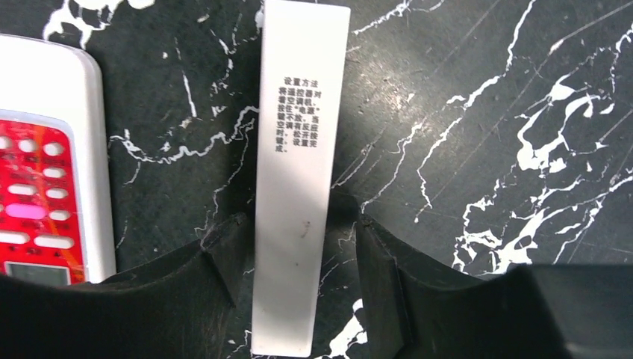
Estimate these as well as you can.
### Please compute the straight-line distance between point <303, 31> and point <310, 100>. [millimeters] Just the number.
23

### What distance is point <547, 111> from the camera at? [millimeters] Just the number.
142

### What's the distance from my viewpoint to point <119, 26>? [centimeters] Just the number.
12.9

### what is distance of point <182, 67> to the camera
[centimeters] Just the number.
13.4

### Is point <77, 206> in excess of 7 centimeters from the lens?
yes

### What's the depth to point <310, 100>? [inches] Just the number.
4.5

